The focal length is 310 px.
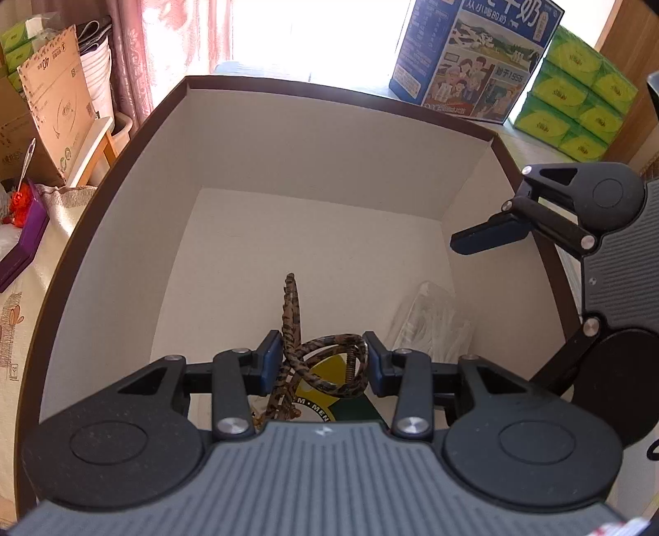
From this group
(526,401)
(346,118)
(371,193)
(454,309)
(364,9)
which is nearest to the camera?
(526,401)

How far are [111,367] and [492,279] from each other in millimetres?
251

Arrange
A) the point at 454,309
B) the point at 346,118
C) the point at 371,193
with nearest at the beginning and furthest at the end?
1. the point at 346,118
2. the point at 454,309
3. the point at 371,193

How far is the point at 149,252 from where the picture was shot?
0.574ft

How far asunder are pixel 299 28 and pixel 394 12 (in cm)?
47.3

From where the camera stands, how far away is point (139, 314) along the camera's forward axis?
166 mm

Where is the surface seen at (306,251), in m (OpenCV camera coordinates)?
(-0.014, -0.009, 0.248)

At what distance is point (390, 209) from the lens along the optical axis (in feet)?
0.929

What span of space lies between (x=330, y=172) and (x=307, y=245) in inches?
2.50

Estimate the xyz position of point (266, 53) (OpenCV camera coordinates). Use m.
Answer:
(-0.265, -0.965, 1.163)

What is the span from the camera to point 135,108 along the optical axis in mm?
1083

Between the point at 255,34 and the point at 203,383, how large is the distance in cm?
143.5

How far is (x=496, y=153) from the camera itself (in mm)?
201

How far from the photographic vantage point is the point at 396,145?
0.220 meters

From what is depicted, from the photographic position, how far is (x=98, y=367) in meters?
0.115

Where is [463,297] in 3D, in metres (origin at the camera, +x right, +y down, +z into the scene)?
(0.117, 0.028, 0.238)

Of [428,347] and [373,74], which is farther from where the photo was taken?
[373,74]

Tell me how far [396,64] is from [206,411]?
0.516 m

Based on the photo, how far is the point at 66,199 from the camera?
547mm

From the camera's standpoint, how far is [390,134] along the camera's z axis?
211mm

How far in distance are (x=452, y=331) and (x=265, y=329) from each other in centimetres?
14.0

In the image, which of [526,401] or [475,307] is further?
[475,307]

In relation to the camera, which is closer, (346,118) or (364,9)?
(346,118)
